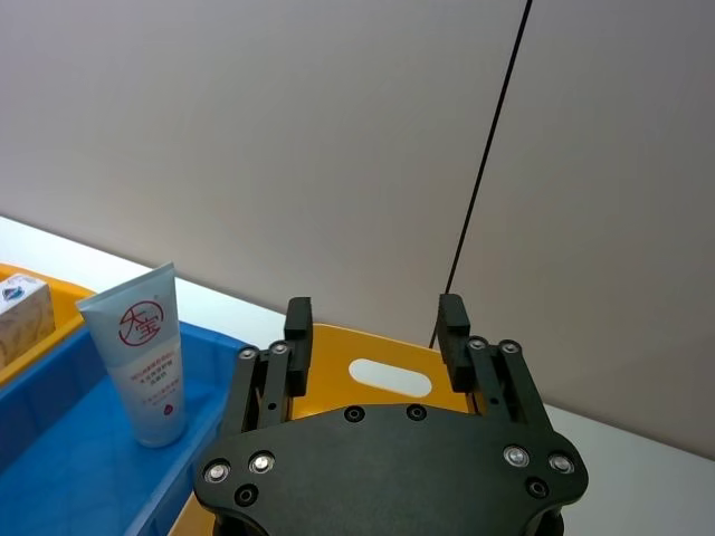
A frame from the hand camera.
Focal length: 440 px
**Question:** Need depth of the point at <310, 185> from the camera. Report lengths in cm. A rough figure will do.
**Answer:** 46 cm.

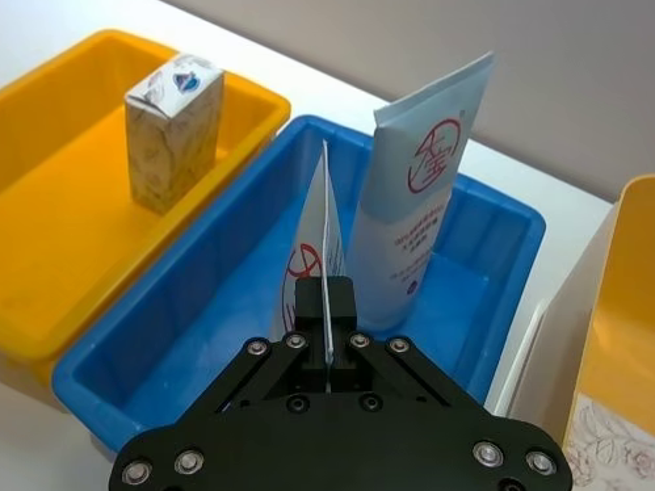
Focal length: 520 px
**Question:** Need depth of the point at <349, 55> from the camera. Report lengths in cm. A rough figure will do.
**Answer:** 48 cm.

